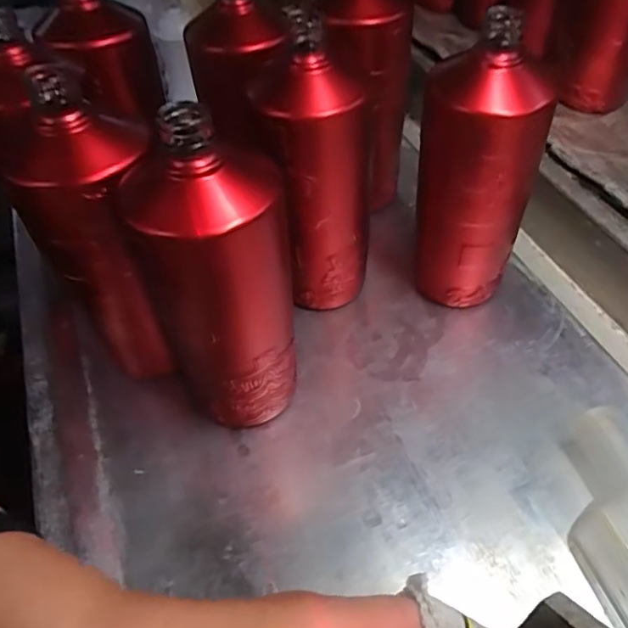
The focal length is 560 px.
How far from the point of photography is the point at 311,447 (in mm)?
381

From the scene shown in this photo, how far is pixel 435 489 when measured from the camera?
35.6 cm

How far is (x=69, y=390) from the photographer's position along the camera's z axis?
421 millimetres

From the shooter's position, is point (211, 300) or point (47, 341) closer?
point (211, 300)

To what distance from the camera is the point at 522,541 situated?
0.332m

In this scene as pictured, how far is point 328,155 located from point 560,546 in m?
0.283

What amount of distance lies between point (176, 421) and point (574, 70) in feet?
1.738

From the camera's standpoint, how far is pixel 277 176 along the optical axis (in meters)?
0.298

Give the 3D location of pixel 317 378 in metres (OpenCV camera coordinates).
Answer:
(0.003, 0.050, 0.425)

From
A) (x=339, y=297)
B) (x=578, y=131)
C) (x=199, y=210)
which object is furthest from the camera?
(x=578, y=131)

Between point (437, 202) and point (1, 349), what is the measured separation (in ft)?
1.632

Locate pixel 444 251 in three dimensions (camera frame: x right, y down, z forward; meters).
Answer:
(0.100, -0.048, 0.423)

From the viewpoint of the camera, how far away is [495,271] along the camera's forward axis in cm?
43.6

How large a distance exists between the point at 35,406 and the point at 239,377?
6.82 inches

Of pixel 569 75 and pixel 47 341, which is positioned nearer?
pixel 47 341

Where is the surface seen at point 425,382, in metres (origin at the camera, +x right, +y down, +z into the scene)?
(0.084, 0.052, 0.413)

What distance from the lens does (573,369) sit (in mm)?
413

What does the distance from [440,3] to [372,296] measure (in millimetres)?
585

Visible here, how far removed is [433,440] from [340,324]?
0.424ft

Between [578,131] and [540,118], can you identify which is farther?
[578,131]

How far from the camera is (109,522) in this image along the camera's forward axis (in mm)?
353

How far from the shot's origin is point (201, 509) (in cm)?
35.6

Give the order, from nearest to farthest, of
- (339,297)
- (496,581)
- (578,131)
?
(496,581) → (339,297) → (578,131)
